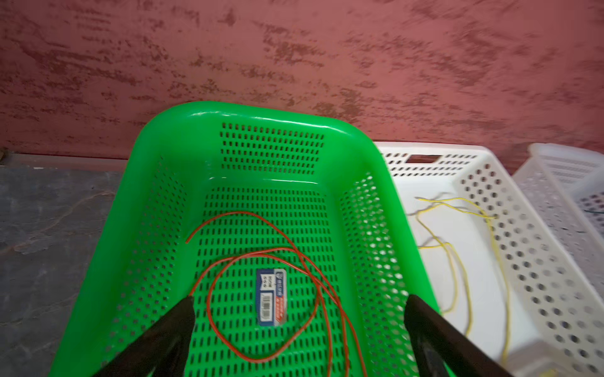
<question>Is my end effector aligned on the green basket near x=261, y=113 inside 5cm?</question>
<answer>no</answer>
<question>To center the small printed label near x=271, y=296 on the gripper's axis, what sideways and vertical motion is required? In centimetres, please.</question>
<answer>3.2cm to the left; 12.3cm down</answer>
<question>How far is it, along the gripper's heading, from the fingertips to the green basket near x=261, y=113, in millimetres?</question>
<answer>199mm</answer>
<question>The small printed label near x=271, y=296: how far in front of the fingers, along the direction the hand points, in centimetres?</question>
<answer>9.8cm</answer>
